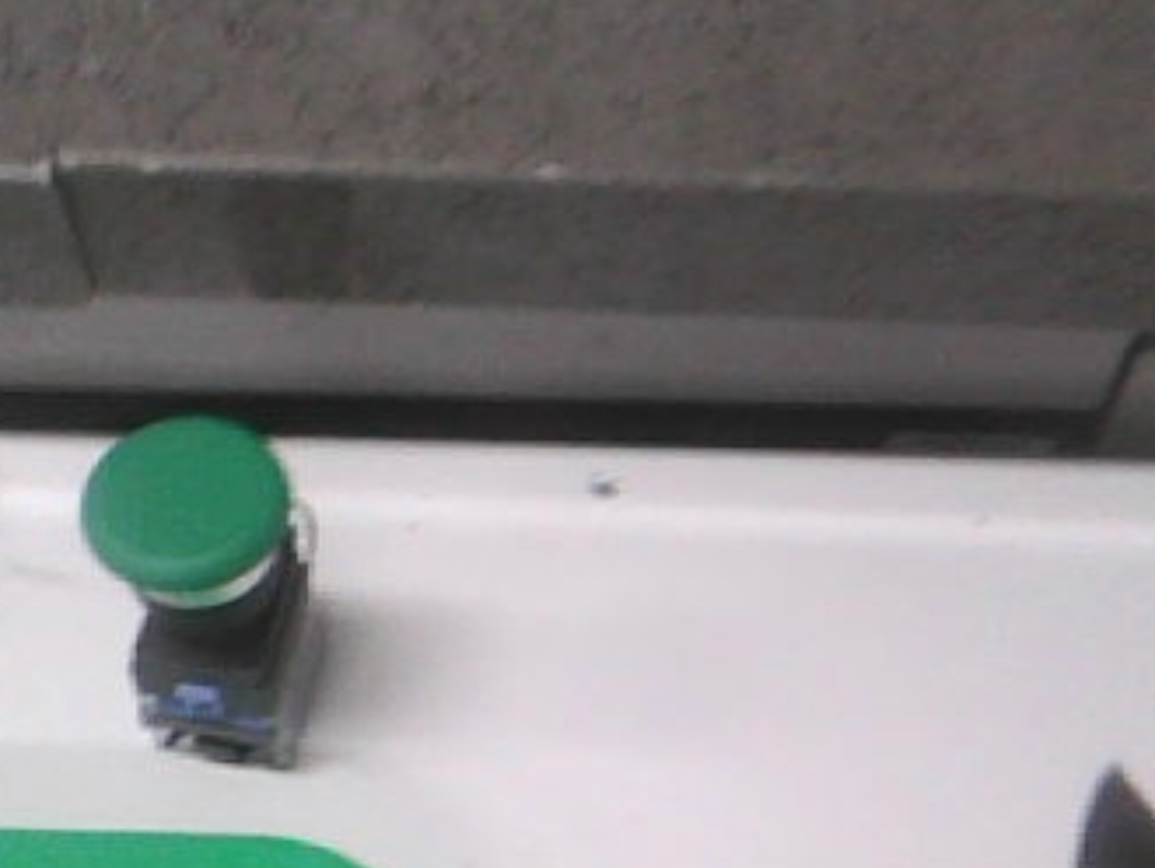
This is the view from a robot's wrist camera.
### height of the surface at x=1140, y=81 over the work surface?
9.2 centimetres

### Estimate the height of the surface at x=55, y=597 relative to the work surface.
0.0 centimetres

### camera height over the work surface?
32.3 centimetres

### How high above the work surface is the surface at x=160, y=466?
7.5 centimetres

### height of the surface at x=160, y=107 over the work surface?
9.2 centimetres

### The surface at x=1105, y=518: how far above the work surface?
0.0 centimetres

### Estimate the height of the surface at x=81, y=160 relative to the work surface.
9.2 centimetres

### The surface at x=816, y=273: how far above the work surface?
6.9 centimetres

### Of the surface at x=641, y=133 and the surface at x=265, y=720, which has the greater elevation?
the surface at x=641, y=133

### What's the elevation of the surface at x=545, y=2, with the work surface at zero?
9.2 centimetres

